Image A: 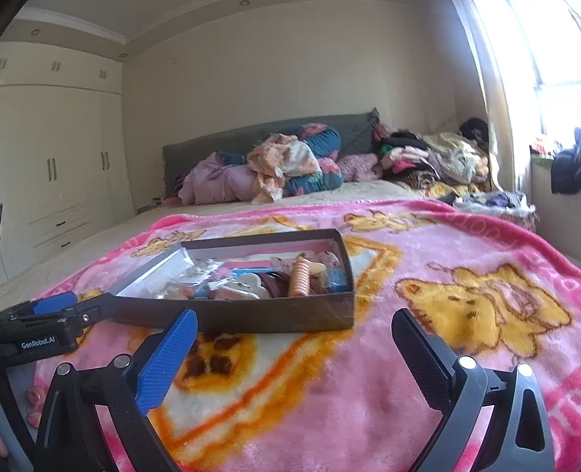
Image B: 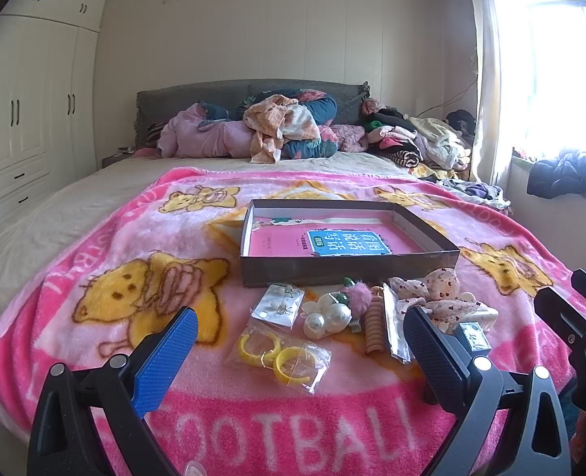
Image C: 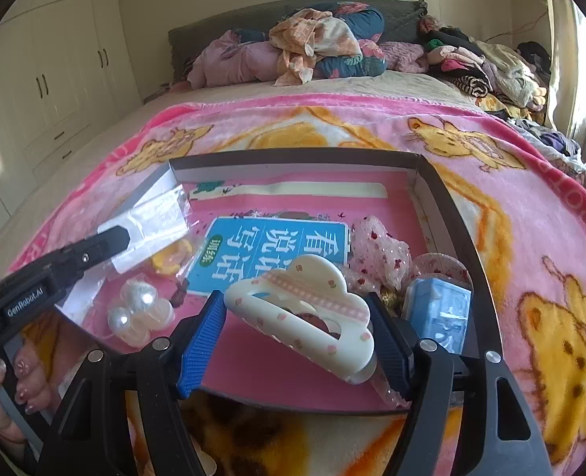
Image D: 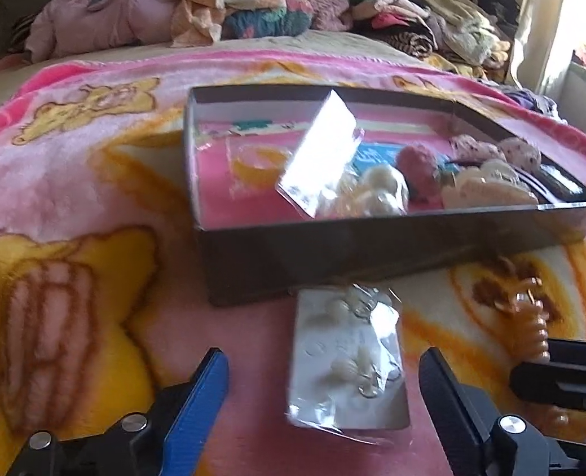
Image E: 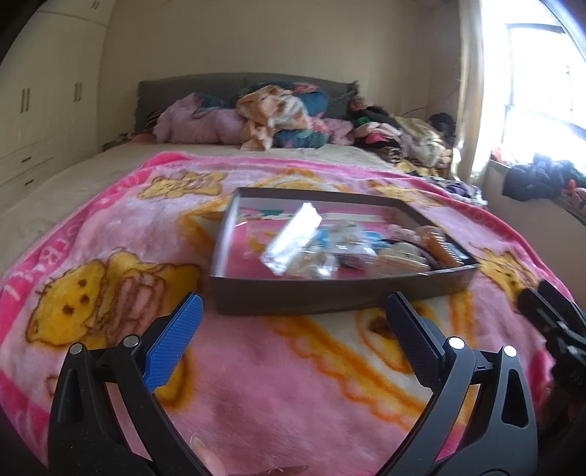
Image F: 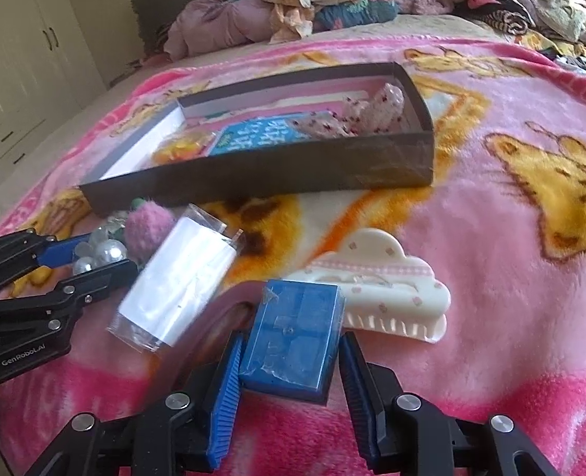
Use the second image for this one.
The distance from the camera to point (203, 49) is 179.1 centimeters.
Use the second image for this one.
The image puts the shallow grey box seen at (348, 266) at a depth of 28.3 centimeters.
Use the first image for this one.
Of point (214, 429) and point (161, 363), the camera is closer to point (161, 363).
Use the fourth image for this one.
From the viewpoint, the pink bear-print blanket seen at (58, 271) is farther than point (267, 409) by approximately 3.0 centimeters.
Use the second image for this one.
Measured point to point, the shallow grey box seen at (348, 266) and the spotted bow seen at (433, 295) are 10.5 centimeters apart.
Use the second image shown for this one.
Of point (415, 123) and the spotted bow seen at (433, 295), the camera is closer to the spotted bow seen at (433, 295).
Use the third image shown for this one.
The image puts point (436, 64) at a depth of 101.9 centimeters.
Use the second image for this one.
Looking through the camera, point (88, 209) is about 59.6 centimeters away.
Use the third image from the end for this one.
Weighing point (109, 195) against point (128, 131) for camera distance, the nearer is point (109, 195).
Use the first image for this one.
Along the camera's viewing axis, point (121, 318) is 23.3 centimeters out.
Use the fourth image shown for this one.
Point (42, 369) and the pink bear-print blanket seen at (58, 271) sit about 5.3 centimeters from each other.
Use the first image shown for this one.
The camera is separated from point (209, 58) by 203.7 centimeters.
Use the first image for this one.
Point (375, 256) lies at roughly 35.2 centimeters from the camera.
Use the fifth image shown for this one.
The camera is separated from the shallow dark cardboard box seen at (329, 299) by 17.7 centimeters.
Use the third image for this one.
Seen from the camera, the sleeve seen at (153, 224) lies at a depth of 15.4 centimeters.
